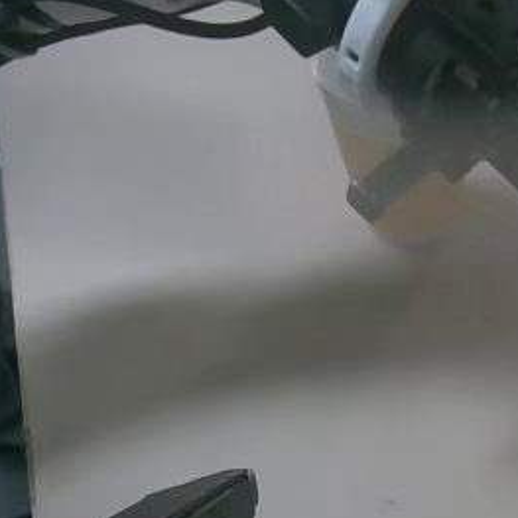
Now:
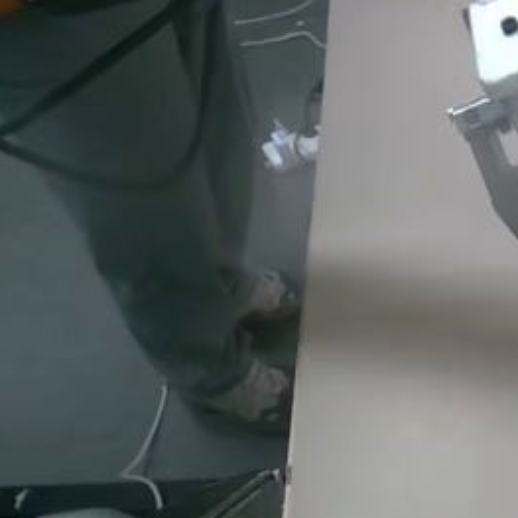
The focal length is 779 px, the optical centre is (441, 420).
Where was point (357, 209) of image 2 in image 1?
[57, 154]
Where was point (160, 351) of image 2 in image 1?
out of view
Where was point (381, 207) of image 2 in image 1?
[83, 147]
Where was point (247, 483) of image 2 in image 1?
on the gripper
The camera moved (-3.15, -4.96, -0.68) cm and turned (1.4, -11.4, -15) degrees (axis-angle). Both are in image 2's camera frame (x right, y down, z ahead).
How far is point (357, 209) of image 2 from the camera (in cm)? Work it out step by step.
Match in image 1: (57, 154)
Lens distortion: too large to triangulate
Depth ≈ 47.5 cm
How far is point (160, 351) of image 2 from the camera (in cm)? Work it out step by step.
Match in image 1: out of view, so can't triangulate
Depth ≈ 112.2 cm
